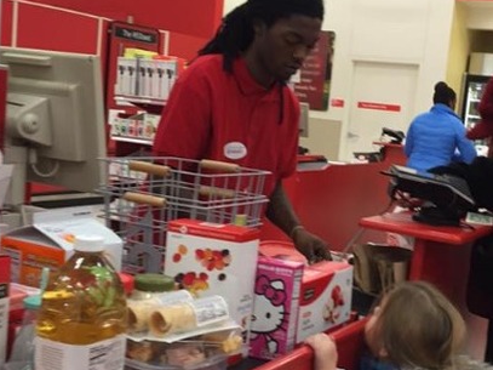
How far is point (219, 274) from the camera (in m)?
1.39
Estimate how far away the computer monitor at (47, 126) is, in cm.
187.7
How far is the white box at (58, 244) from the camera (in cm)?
131.4
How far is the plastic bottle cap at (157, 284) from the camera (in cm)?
125.0
